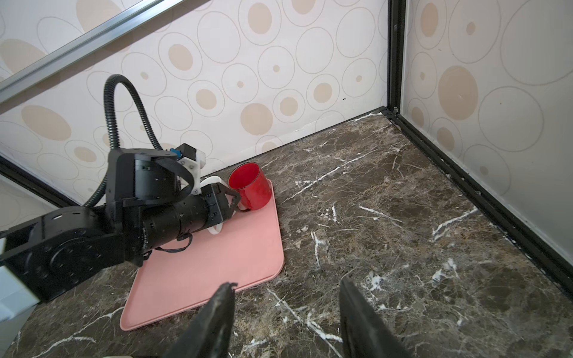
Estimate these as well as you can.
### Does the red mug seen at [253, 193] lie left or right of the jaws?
Left.

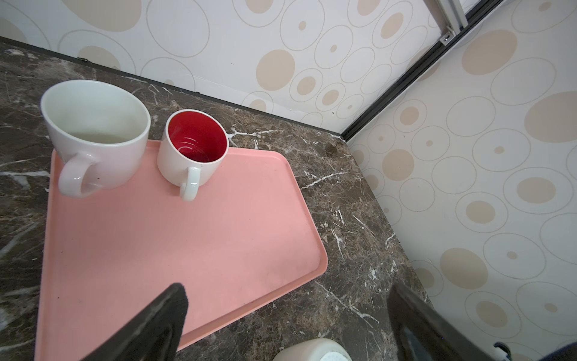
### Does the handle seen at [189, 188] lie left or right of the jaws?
Left.

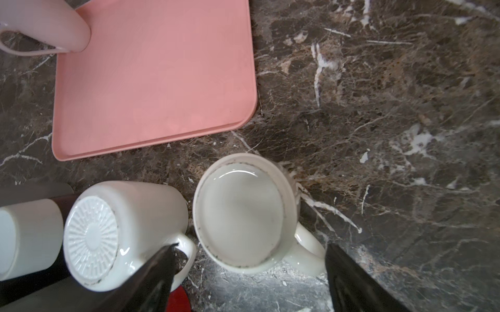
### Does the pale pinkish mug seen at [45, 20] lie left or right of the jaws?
Left.

